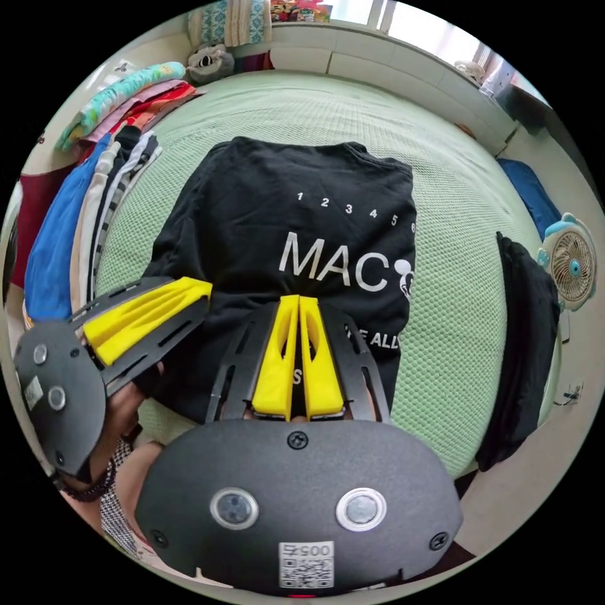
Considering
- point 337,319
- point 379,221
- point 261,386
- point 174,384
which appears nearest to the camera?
point 261,386

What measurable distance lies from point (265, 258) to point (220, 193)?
0.095 m

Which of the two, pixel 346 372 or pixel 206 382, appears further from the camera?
pixel 206 382

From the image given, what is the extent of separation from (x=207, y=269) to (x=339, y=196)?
15.2 cm

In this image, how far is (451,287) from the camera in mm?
162

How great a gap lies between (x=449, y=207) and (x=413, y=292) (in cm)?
18.2

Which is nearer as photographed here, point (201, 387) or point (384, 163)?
point (201, 387)

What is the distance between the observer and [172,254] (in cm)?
14.9

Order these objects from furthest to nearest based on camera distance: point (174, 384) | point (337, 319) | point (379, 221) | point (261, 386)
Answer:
point (379, 221) → point (174, 384) → point (337, 319) → point (261, 386)

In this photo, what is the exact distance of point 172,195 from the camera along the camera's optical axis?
166 millimetres

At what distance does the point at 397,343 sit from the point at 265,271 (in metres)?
0.135

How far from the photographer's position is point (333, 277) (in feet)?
0.505

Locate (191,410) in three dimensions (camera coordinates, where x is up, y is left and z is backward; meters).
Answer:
(-0.097, 0.104, -0.127)

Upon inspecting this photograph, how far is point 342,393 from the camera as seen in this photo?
6.4cm

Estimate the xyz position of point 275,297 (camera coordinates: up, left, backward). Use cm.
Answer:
(0.7, 2.6, -15.1)

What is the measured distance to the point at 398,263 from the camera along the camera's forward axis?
156 millimetres

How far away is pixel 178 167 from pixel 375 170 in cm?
28.2

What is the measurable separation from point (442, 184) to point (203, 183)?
36.8 cm

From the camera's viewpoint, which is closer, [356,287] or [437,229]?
[356,287]

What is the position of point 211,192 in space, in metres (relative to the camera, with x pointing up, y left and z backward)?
(0.123, 0.101, -0.153)

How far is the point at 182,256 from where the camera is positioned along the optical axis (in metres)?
0.148

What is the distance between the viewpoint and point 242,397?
0.061m

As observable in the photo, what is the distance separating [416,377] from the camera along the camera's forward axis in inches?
5.66
